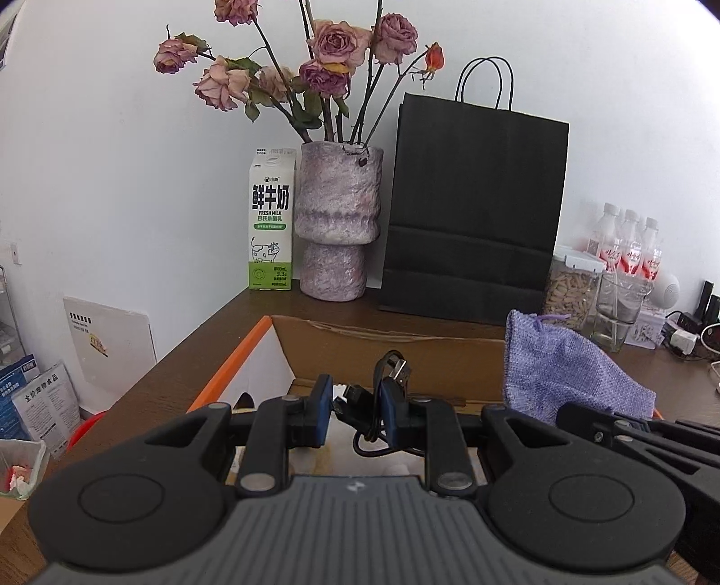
The depth of the point at (220, 224) exceeds that of the point at (258, 338) by 364 mm.
The point at (131, 227) sits 661 mm from the camera.
Measured point to point, the point at (301, 384) and the point at (131, 227) are 650 mm apart.
